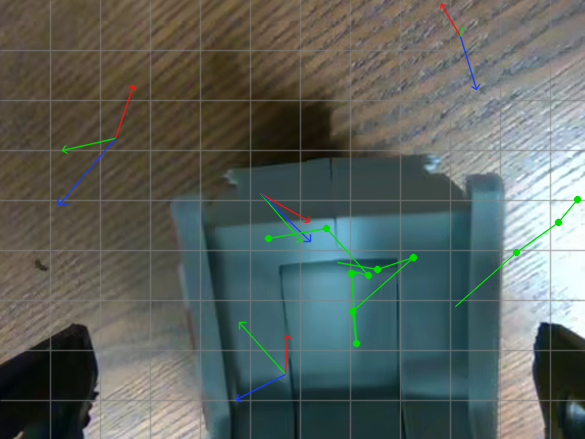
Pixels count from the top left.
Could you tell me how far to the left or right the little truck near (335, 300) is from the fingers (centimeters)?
right by 0.5 centimetres
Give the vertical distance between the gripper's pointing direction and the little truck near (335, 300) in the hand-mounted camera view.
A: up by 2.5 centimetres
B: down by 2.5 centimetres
A
